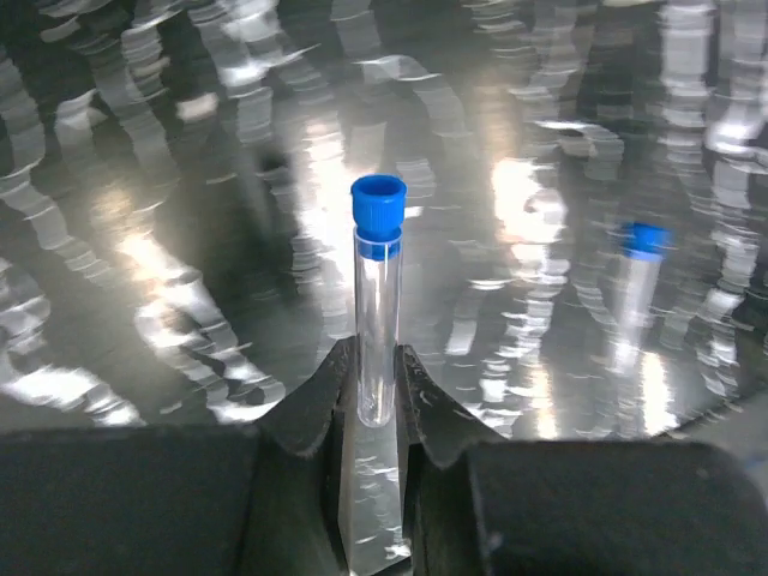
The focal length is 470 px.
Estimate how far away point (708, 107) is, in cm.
23.8
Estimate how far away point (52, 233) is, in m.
0.166
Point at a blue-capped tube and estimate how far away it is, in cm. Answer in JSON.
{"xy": [377, 195], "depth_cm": 10.7}
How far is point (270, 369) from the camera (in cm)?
20.8
